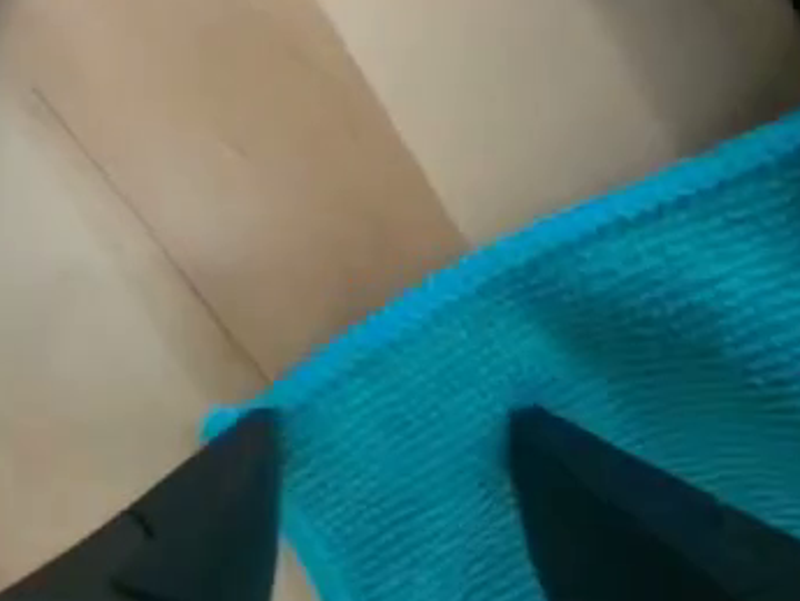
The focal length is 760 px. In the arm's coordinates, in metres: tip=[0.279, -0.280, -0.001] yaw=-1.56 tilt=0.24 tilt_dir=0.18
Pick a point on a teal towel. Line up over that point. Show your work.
Teal towel: at (798, 316)
Where the gripper would land: (415, 436)
Offset right in the image ≈ 0.051 m
Offset up in the image ≈ 0.018 m
Image right, in the arm's axes = (cos(yaw), sin(yaw)) = (cos(-1.56), sin(-1.56)) = (0.011, -1.000)
Image up, in the arm's axes = (-sin(yaw), cos(yaw)) = (1.000, 0.011)
Move = offset right × image right + offset up × image up = 0.051 × (0.011, -1.000) + 0.018 × (1.000, 0.011) = (0.019, -0.051) m
New position = tip + move = (0.279, -0.280) + (0.019, -0.051) = (0.298, -0.331) m
Length of the move = √(0.019² + (-0.051)²) = 0.054 m
Lined up before the move (within 0.02 m)? 0.054 ≥ 0.02, so no
